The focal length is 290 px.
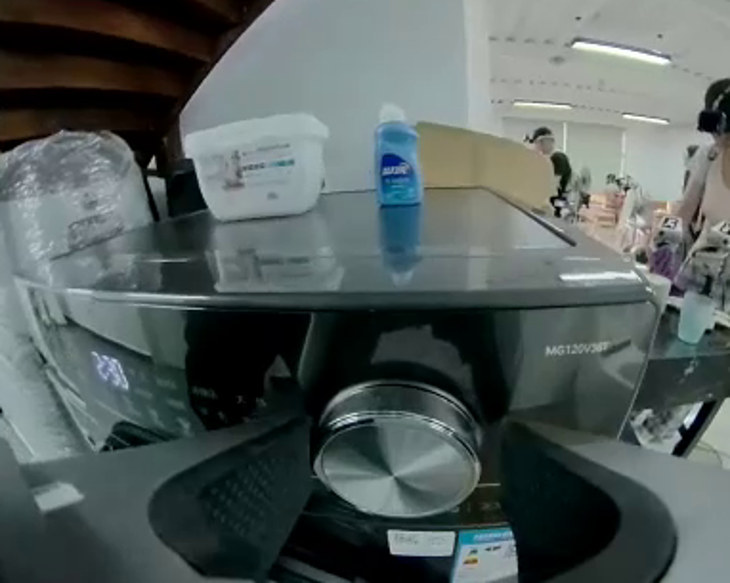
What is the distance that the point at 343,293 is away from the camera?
0.336 ft

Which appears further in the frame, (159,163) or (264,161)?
(159,163)

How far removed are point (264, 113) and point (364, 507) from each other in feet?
5.925

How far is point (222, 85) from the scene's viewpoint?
1394mm

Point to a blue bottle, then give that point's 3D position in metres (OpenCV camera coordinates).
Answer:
(394, 157), at (0.031, -0.151, 0.305)

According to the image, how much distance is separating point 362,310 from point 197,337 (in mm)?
76

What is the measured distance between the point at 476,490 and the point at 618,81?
5.317 metres

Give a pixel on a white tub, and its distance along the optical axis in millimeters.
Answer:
(255, 167), 298 millimeters

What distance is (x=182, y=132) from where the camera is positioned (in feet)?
5.185

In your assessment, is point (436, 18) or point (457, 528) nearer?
point (457, 528)

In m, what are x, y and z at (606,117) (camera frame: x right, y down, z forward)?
(3.801, -2.819, 3.205)

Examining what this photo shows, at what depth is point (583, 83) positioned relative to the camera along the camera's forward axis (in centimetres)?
299.2

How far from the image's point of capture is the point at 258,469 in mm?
67

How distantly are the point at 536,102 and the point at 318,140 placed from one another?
211.61 inches

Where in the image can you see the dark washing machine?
(364, 291)

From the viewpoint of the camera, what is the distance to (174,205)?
1178 mm

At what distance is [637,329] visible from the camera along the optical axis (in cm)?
7.9

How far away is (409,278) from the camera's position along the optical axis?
0.392 ft

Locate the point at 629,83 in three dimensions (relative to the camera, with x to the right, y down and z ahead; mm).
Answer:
(3722, -3041, 2524)

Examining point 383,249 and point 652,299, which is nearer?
point 652,299
